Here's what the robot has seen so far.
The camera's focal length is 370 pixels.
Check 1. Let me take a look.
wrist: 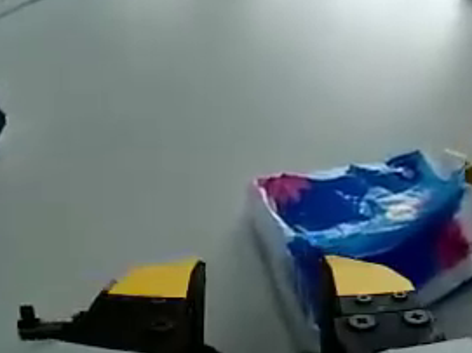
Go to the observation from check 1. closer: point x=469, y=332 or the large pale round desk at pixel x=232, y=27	point x=469, y=332
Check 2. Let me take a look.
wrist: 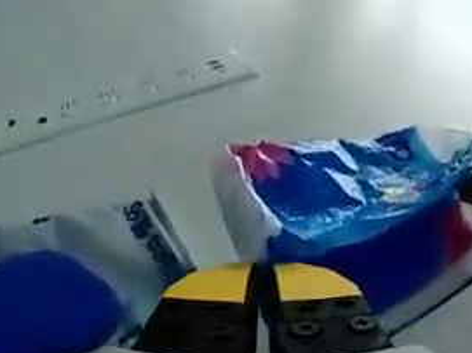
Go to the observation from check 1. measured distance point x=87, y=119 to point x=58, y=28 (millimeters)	138
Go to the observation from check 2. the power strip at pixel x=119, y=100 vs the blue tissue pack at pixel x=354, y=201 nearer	blue tissue pack
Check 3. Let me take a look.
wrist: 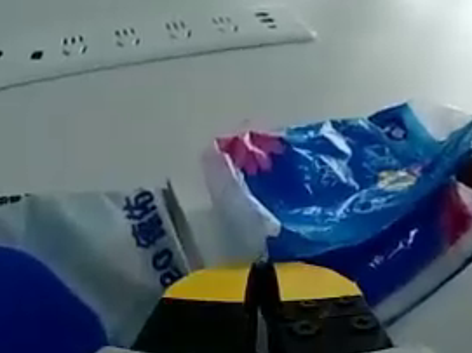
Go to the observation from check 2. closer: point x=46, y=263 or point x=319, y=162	point x=319, y=162
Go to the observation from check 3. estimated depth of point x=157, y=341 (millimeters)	77
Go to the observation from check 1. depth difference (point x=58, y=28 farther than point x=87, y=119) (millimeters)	64
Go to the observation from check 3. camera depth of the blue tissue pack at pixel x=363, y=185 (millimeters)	162
